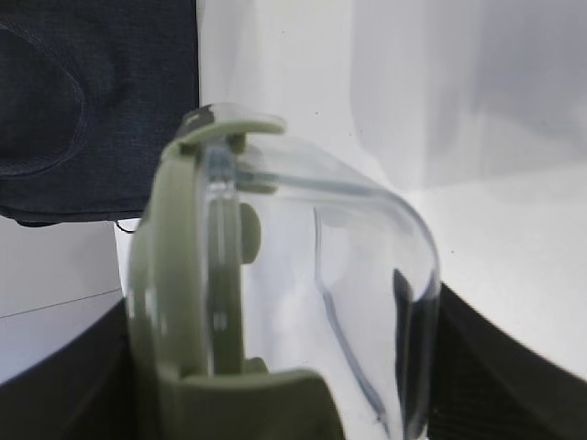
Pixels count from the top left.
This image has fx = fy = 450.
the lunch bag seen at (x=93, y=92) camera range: 0.39 m
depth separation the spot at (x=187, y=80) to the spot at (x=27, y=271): 0.71 m
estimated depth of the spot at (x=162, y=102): 0.41 m
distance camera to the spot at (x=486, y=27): 0.19 m
